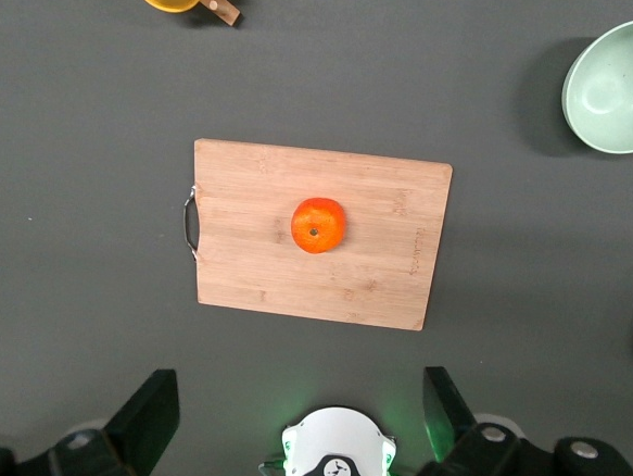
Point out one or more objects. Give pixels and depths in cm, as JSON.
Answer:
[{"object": "board", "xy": [380, 263], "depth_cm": 57.0}]

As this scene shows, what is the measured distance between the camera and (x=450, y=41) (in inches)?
18.99

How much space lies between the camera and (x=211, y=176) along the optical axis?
1.824 ft

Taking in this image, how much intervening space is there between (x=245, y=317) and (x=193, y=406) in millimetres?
200

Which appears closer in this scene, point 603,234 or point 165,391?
point 165,391

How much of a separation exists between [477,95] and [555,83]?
0.296 feet

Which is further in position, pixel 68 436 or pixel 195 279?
pixel 195 279

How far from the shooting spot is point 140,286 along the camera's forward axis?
2.090ft

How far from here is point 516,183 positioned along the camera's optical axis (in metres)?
0.53

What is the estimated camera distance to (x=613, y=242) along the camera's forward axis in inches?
21.13

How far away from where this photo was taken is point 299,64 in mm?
509

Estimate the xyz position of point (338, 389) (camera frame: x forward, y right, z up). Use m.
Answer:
(0.659, 0.034, -0.238)

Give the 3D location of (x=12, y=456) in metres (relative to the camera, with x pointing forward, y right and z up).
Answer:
(0.103, -0.073, -0.053)

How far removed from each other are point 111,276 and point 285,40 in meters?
0.42

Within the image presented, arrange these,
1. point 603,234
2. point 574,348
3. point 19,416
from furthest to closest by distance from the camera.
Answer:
point 19,416 → point 574,348 → point 603,234

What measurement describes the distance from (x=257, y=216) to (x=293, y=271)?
91mm

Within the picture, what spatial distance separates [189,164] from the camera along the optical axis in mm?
566

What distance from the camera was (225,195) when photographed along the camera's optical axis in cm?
56.2
